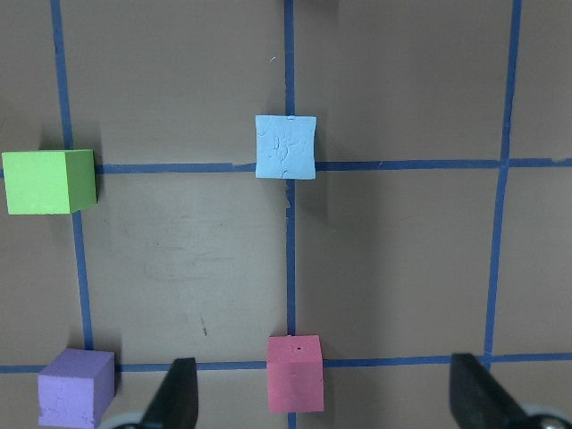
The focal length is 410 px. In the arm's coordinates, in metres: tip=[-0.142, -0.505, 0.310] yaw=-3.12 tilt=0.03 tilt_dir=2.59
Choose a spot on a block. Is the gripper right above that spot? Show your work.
Block: at (46, 182)
Going straight down, the gripper lands at: (293, 230)
Gap right in the image: about -0.235 m
Gap up in the image: about 0.062 m
Image right, in the arm's axes = (cos(yaw), sin(yaw)) = (cos(-3.12), sin(-3.12)) = (-1.000, -0.022)
Image up, in the arm's axes = (-sin(yaw), cos(yaw)) = (0.022, -1.000)
Move = gap right * image right + gap up * image up = -0.235 * (-1.000, -0.022) + 0.062 * (0.022, -1.000) = (0.236, -0.057) m
New position = tip + move = (-0.142, -0.505) + (0.236, -0.057) = (0.094, -0.562) m
Distance to move = sqrt(0.236^2 + (-0.057)^2) = 0.243 m
Lined up (within 0.02 m)? 0.243 >= 0.02, so no
